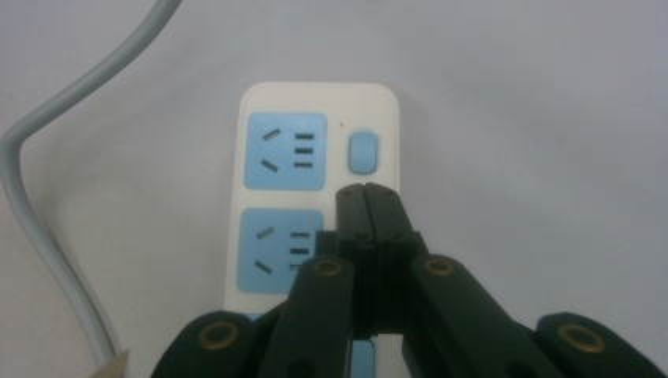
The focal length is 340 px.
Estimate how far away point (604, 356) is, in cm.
5.0
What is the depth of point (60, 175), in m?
0.176
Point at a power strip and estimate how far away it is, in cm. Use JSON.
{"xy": [319, 133], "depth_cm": 14.7}
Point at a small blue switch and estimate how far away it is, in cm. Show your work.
Location: (363, 153)
Edges: (363, 131), (363, 174)
Size in pixels = 174 − 131 = 43 px
True size ≈ 1.8 cm
Depth = focal length × true size / size in pixels = 340 × 1.8 / 43 = 14.2 cm
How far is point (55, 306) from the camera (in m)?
0.166
